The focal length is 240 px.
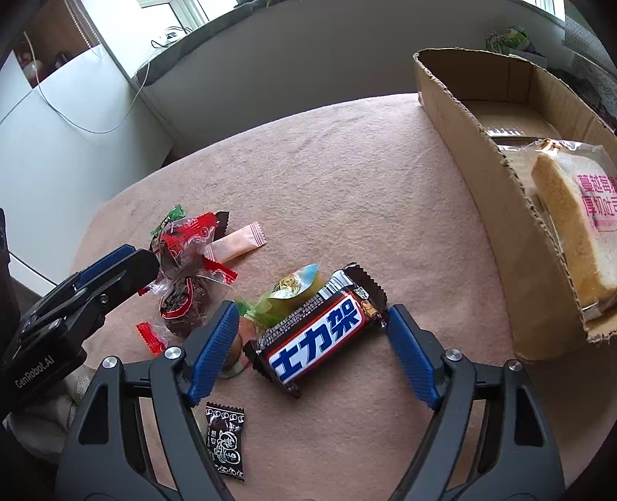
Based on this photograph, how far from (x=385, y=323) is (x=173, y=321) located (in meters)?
0.13

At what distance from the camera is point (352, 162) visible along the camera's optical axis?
187 millimetres

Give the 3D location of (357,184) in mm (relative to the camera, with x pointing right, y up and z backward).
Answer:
(36, 45, -173)

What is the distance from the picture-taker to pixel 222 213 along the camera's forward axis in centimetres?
19.2

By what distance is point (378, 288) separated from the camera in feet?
0.39

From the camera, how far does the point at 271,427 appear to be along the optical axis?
0.336ft

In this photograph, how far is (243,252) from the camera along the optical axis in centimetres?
17.0

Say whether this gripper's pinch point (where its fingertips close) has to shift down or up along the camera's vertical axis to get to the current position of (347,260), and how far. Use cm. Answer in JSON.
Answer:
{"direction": "up", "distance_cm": 2.6}

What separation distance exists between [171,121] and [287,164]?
2.326 ft

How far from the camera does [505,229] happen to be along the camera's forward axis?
8.8cm

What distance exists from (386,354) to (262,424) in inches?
3.16

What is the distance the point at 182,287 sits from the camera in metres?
0.14

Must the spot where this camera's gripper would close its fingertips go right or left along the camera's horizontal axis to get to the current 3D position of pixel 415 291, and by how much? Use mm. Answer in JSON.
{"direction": "right", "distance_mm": 58}

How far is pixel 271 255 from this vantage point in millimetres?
164

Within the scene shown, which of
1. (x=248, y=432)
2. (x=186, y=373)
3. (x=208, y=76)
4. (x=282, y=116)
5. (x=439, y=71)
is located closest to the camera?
(x=186, y=373)

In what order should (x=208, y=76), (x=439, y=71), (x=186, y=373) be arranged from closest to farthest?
(x=186, y=373), (x=439, y=71), (x=208, y=76)

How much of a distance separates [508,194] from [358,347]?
4.17 inches

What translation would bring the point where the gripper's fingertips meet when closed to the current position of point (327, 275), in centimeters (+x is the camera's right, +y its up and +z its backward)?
(1.0, 1.7, -1.4)

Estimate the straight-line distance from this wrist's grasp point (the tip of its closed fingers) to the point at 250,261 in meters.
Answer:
0.06

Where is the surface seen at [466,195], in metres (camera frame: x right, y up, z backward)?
(0.110, 0.034, -0.139)

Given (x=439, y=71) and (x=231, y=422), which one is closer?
(x=231, y=422)

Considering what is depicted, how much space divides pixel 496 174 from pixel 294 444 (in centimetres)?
17.2

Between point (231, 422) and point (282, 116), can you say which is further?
point (282, 116)

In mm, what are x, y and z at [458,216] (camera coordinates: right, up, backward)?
(98, 18, -134)

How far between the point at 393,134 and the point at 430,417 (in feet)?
0.70

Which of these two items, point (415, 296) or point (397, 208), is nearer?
point (415, 296)

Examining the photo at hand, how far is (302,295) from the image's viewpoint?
0.401 feet
